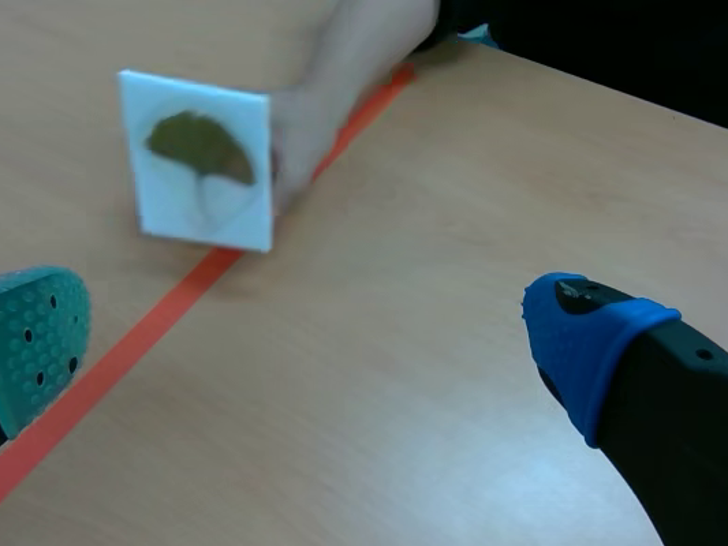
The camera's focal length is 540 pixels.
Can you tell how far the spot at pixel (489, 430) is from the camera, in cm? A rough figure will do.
33 cm

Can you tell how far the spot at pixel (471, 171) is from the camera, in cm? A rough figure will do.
47 cm

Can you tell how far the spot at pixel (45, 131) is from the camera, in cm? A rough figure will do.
46 cm

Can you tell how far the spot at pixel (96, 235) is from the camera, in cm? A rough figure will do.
39 cm

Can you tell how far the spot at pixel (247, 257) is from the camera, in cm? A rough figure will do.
39 cm

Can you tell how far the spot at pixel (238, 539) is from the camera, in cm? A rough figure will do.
27 cm

